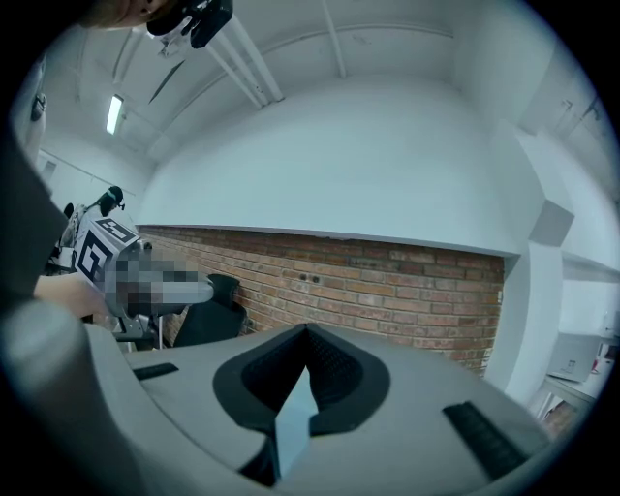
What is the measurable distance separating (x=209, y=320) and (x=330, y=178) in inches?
40.77

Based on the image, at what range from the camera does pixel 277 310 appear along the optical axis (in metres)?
0.765

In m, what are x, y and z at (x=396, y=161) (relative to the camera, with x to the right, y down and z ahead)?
(0.411, -0.405, 0.571)

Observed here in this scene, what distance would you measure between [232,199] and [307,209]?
542mm

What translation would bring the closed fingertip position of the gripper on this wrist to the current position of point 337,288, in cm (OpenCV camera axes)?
(14.4, 14.9, 58.8)

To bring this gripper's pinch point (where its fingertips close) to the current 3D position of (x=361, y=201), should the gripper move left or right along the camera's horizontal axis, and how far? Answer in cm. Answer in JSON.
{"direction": "right", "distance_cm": 23.3}

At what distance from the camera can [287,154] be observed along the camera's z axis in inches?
30.47

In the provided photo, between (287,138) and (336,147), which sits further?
(287,138)

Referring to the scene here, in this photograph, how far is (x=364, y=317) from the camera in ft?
2.050

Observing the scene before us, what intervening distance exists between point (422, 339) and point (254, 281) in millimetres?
956

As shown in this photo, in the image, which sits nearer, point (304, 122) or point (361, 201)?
point (361, 201)

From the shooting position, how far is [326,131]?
719 mm

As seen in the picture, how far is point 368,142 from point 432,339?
1.016 meters

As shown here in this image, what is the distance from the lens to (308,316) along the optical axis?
707mm

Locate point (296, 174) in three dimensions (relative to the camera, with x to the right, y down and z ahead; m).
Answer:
(-0.067, -0.382, 0.723)

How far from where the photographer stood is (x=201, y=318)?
2.402ft

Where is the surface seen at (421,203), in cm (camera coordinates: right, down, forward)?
(47.0, -18.1, 51.1)

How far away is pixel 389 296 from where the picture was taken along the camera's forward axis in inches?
23.98

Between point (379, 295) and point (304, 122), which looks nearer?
point (379, 295)

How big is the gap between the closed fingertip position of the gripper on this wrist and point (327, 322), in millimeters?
656

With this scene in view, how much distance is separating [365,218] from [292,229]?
0.333 m

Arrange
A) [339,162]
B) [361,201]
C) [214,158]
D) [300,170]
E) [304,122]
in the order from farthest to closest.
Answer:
[214,158] > [304,122] > [300,170] > [339,162] > [361,201]

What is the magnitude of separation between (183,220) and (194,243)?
0.233m

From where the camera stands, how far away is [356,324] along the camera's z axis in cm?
63.0

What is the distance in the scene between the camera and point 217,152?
1061mm

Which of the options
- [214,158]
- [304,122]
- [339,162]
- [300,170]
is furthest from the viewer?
[214,158]

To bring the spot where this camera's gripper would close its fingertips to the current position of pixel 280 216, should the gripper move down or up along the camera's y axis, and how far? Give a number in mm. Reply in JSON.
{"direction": "up", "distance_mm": 205}
